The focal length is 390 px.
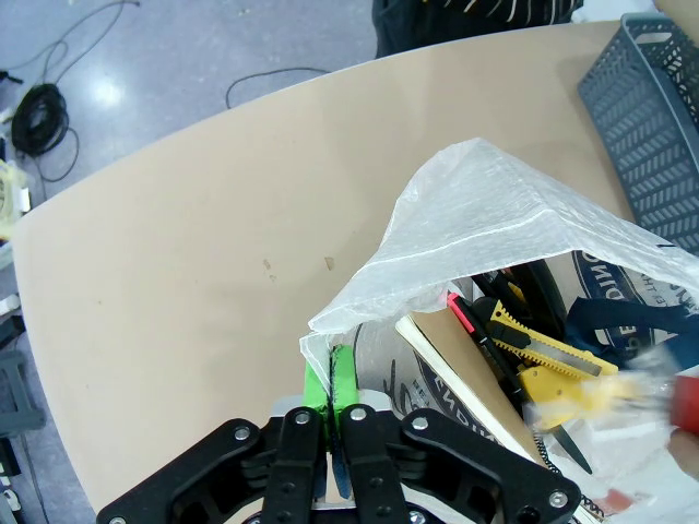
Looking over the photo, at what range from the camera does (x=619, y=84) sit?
0.950 feet

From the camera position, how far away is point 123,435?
1.136 feet

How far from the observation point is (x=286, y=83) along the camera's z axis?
1366mm

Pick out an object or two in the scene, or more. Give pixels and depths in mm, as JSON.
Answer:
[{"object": "yellow utility knife", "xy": [541, 347], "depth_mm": 255}]

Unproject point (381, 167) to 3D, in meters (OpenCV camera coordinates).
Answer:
(0.024, -0.111, 0.374)

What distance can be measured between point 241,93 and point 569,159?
4.383ft

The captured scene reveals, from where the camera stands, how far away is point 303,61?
1376mm

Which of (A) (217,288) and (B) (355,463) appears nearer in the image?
(B) (355,463)

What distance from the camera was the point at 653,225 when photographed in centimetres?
33.1

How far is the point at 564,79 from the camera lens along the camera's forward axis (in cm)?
38.6

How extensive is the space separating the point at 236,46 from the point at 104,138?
0.679 metres

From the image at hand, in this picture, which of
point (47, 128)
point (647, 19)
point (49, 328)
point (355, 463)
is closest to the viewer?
point (355, 463)

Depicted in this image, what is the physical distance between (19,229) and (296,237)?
367 mm

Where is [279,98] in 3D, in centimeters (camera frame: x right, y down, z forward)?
(-8.2, -19.2, 37.9)

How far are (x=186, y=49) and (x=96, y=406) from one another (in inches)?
62.96

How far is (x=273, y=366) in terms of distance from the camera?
357mm

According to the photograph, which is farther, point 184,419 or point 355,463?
point 184,419

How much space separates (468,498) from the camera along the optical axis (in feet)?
0.299
